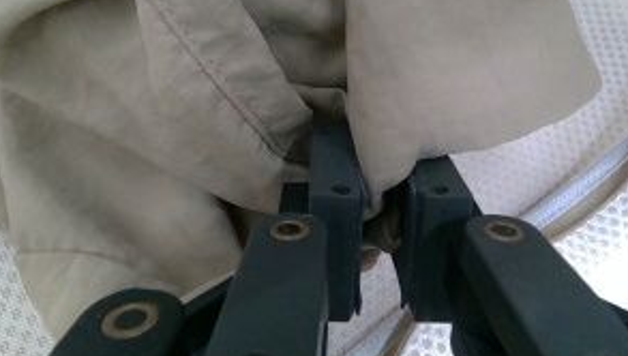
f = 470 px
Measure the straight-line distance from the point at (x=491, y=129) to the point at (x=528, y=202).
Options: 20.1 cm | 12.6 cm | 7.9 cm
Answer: 7.9 cm
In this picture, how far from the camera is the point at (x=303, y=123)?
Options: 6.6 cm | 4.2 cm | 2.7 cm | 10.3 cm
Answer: 10.3 cm
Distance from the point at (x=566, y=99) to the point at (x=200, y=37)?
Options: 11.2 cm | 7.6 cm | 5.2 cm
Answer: 7.6 cm
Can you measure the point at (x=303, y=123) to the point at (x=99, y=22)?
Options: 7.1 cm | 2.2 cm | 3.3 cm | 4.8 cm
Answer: 4.8 cm
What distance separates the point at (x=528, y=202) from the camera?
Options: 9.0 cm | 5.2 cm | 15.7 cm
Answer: 15.7 cm
